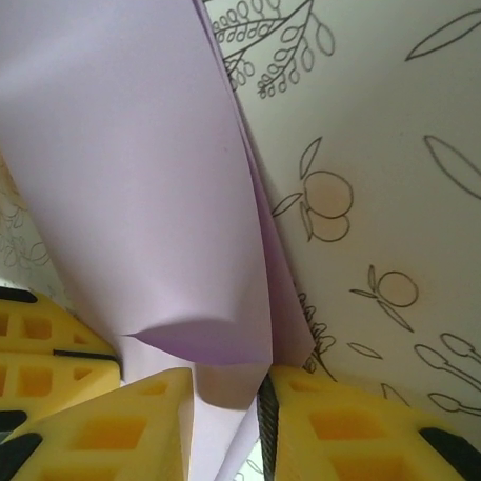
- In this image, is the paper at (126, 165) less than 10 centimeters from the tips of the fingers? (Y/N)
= Y
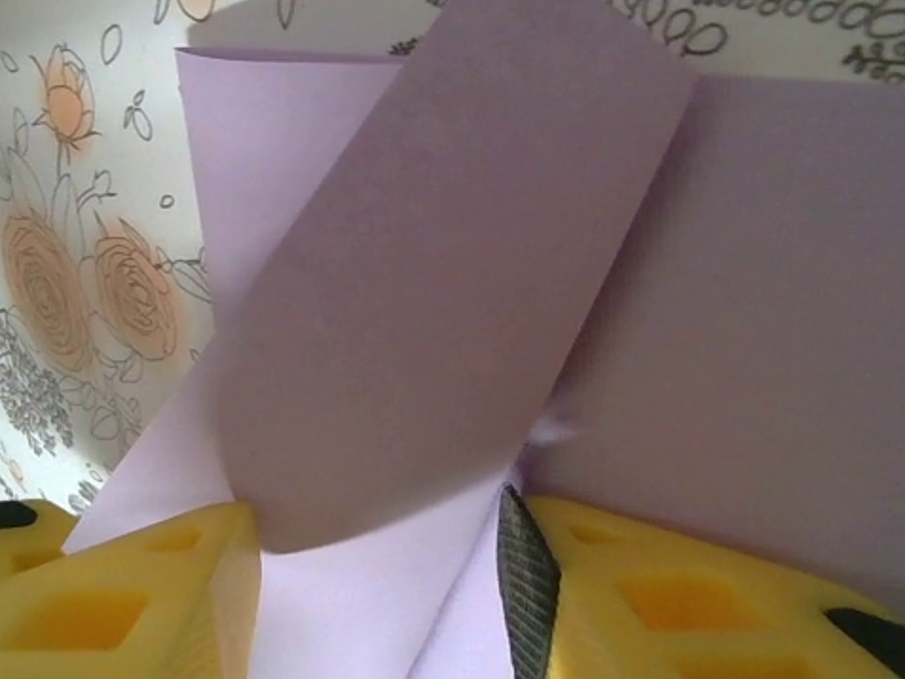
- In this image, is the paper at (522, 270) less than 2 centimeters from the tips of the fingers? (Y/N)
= N
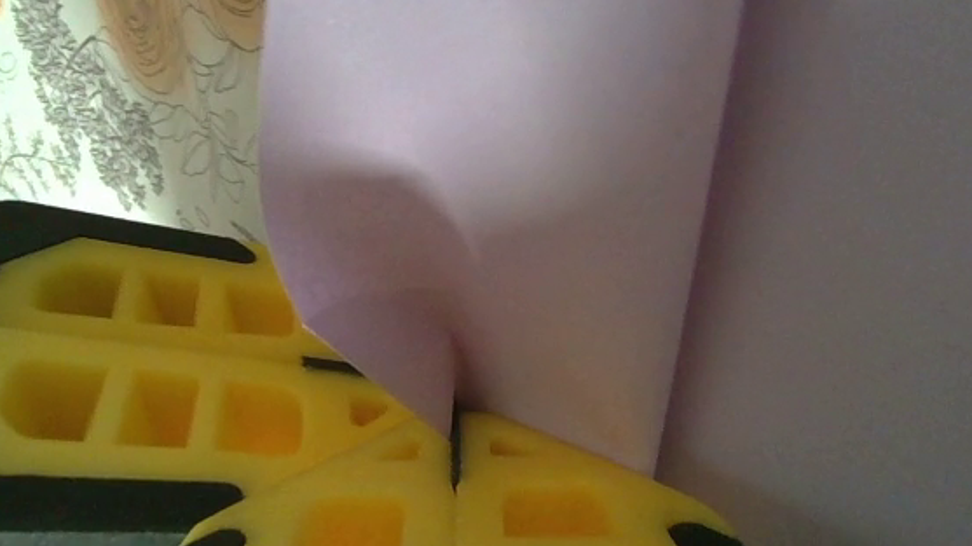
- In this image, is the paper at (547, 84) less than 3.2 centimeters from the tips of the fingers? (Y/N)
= N
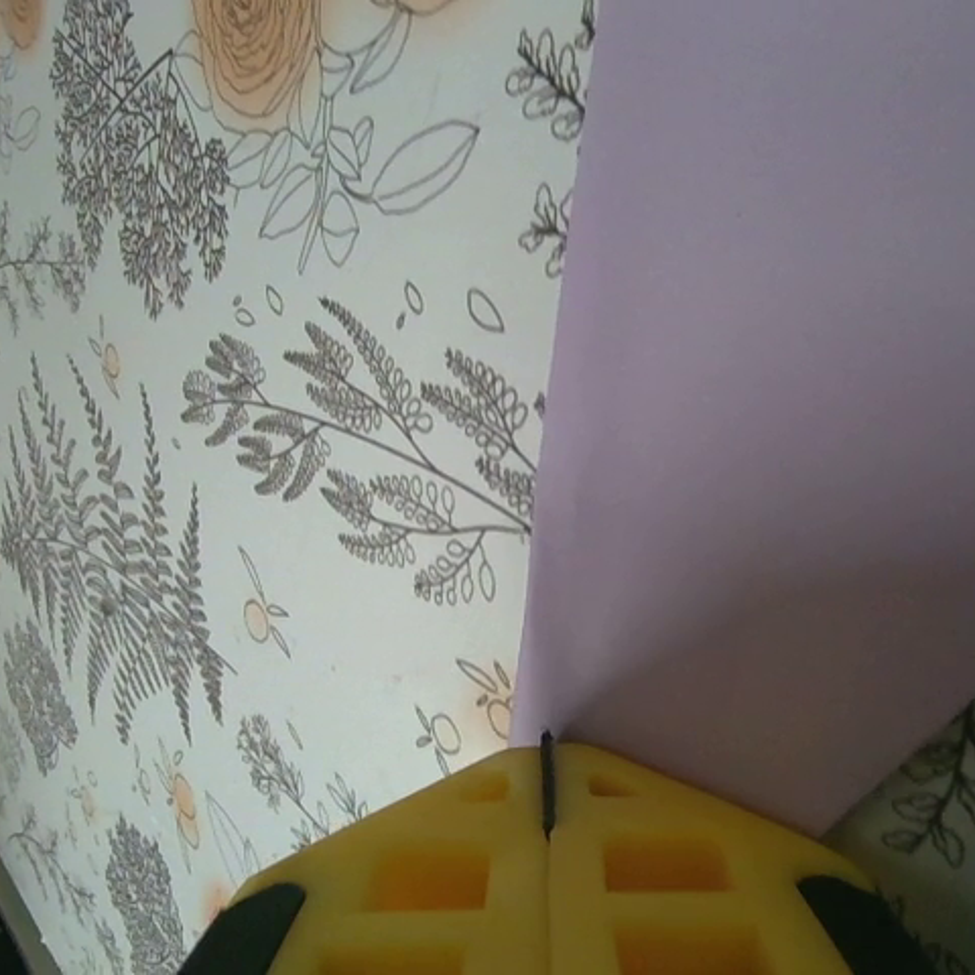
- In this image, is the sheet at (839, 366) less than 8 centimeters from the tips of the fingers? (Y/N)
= Y
